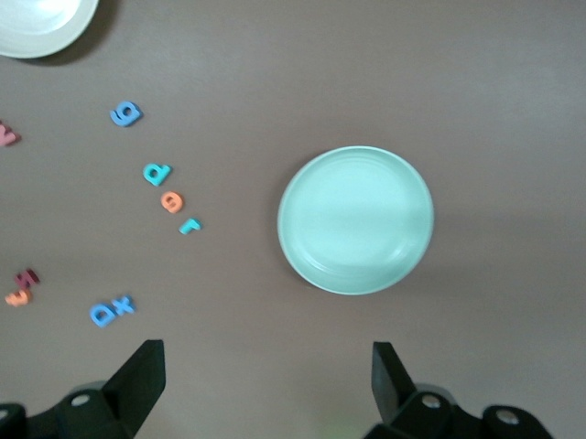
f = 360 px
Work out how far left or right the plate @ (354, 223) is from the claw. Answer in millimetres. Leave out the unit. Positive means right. 94
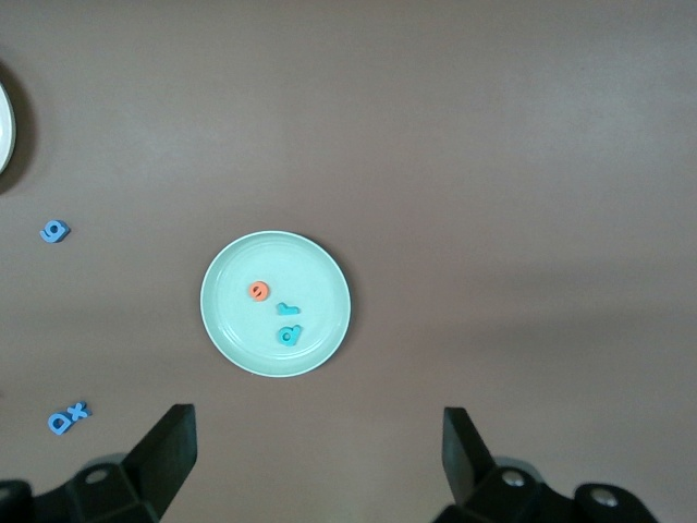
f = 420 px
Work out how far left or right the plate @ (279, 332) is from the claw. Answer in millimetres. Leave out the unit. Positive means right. -84
